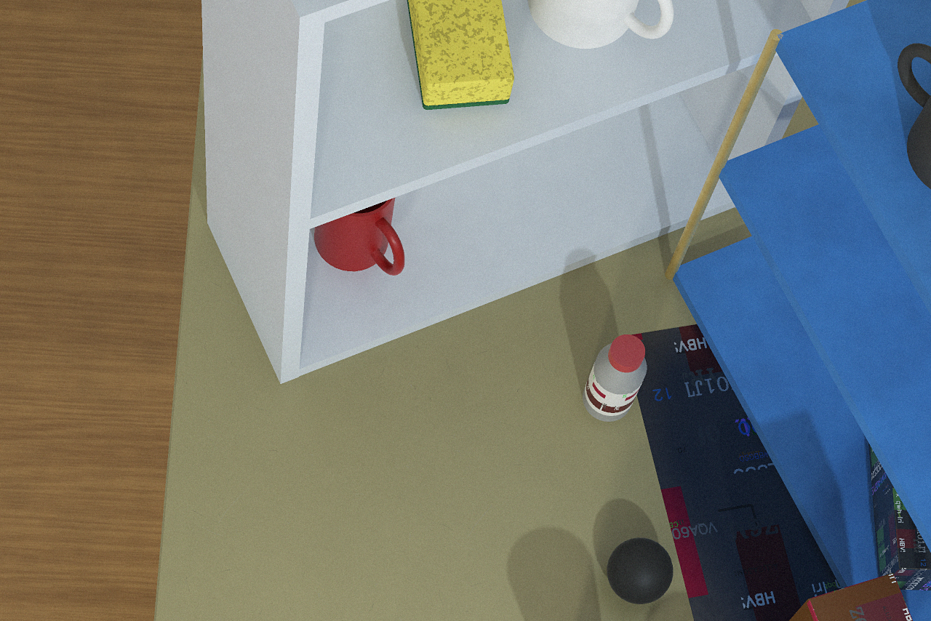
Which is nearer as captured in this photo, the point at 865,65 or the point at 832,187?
the point at 865,65

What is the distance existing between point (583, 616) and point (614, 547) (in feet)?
0.223

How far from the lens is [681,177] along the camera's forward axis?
2.050 meters

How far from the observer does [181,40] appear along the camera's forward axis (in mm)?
3151

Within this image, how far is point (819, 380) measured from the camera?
198.4 centimetres

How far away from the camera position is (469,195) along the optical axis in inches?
79.58

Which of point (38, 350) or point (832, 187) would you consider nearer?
point (832, 187)

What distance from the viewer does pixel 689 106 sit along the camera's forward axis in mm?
2075

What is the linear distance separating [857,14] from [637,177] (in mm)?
434

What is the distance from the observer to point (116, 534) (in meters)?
2.854

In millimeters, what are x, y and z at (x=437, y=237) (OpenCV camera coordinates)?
(-25, -66, 2002)

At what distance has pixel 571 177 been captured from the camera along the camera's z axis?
2039 millimetres

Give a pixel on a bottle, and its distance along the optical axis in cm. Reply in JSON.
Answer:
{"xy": [615, 379], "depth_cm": 188.6}

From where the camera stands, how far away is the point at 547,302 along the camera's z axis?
2006mm

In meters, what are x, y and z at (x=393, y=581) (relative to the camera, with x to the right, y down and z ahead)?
(-0.061, 0.232, 1.888)

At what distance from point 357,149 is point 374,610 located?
42.4 cm

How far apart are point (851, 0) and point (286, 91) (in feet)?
2.811

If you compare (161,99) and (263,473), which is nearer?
(263,473)
